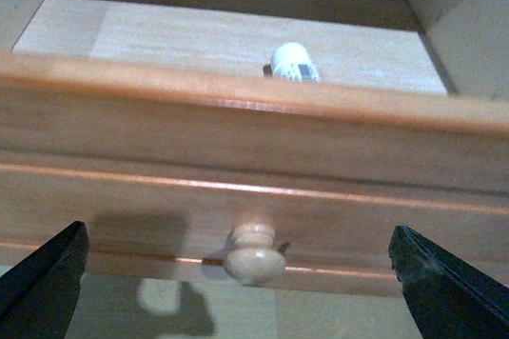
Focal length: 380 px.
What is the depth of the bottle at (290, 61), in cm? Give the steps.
Physical size ≈ 2.9 cm
Opposite edges: (270, 61), (312, 61)
Apparent size = 312 - 270 = 42 px
Depth = focal length × physical size / apparent size = 380 × 2.9 / 42 = 26.2 cm
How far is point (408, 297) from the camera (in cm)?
9.4
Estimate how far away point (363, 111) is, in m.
0.106
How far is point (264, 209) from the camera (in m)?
0.145
